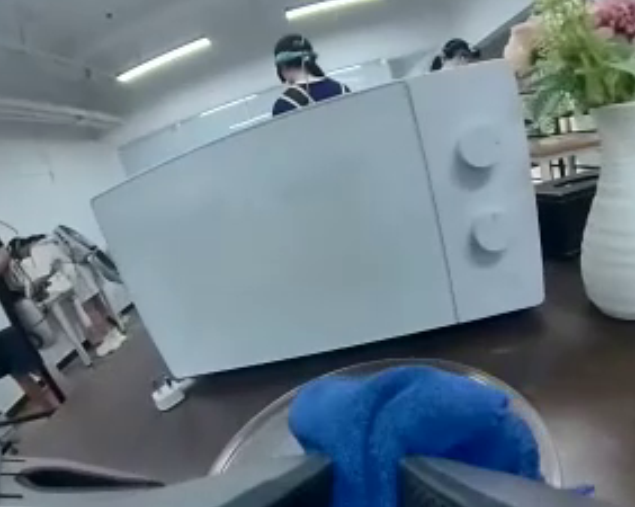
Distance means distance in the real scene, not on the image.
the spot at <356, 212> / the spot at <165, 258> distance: 21.4 centimetres
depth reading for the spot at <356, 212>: 31.6 centimetres
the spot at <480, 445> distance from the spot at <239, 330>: 31.5 centimetres
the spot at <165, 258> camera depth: 36.6 centimetres
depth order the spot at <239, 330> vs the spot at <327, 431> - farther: The spot at <239, 330>
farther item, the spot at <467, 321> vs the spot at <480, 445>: The spot at <467, 321>
